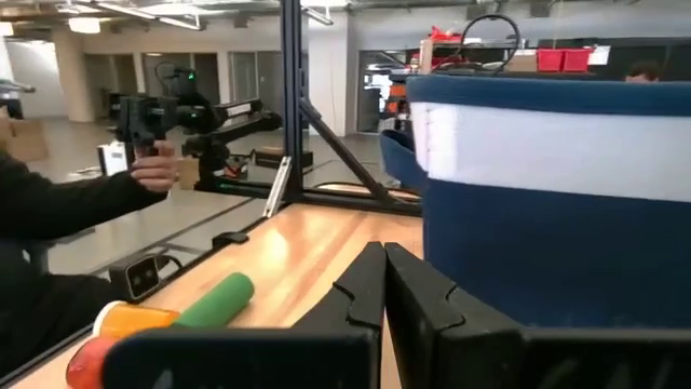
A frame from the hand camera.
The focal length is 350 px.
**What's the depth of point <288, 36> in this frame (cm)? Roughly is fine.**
71 centimetres.

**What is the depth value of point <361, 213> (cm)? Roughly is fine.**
76 centimetres.

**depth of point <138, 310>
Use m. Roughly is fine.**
0.36 metres.

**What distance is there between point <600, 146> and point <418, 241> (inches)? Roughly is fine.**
21 inches.

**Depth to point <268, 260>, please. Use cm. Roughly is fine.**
55 centimetres.

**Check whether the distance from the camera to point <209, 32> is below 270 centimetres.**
No.

